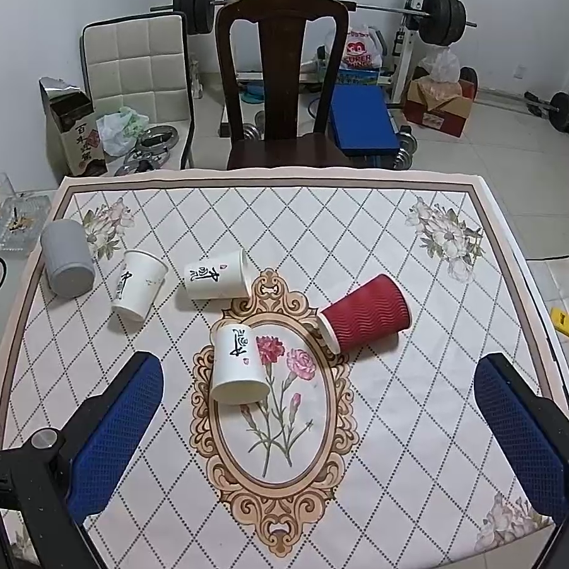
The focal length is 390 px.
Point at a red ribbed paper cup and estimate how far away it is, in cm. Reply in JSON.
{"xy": [366, 313], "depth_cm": 49.8}
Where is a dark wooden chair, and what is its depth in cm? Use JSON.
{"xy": [283, 70], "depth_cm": 118.5}
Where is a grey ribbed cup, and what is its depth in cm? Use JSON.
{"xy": [67, 258], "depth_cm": 49.7}
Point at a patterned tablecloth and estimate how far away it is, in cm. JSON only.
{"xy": [384, 449], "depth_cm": 45.0}
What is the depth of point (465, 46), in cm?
226.3
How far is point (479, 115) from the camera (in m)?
2.426
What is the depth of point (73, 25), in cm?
100.8
